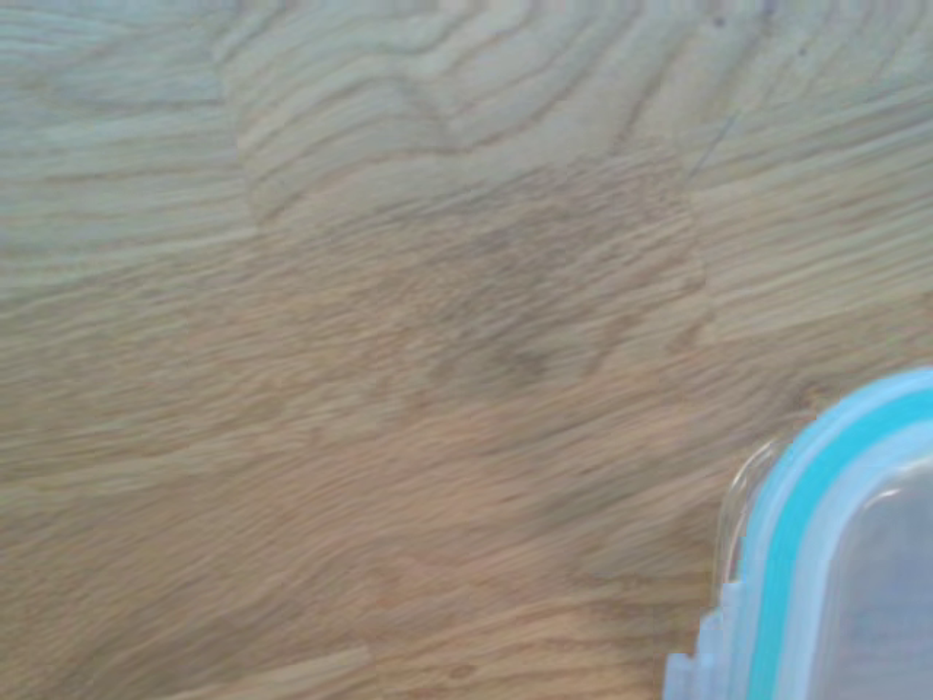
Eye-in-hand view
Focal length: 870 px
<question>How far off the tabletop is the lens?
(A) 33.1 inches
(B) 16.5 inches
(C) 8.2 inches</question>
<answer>(C) 8.2 inches</answer>
